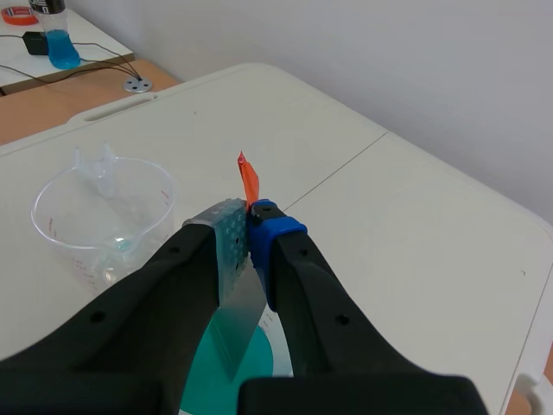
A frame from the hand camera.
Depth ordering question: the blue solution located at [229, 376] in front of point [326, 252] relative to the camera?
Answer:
Yes
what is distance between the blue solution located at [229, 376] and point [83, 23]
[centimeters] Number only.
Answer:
118.3
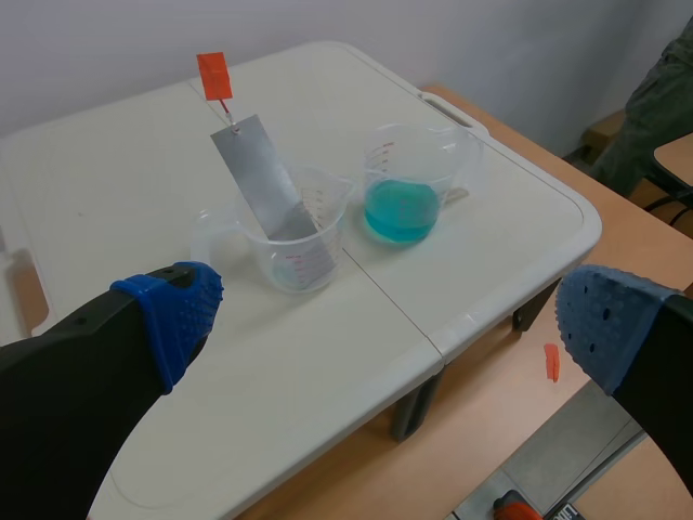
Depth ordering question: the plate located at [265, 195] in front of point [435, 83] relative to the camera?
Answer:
Yes
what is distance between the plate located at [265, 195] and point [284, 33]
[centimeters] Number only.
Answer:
53.0
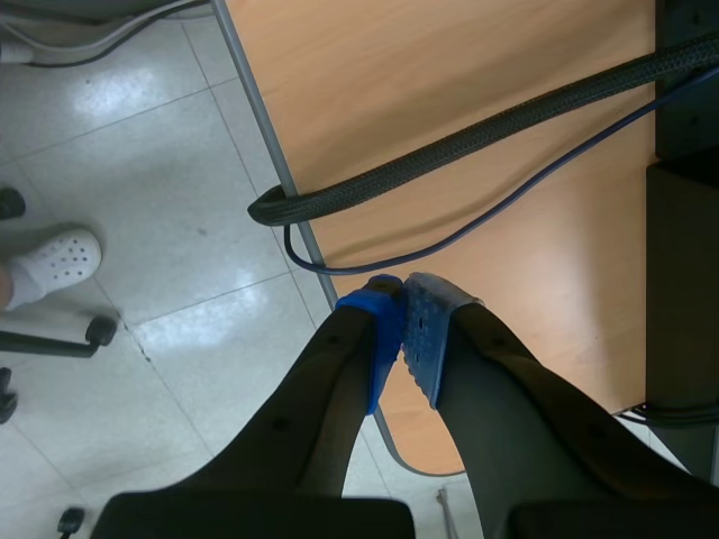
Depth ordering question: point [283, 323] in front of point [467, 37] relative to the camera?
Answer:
No
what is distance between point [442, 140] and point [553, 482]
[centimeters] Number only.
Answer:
21.5
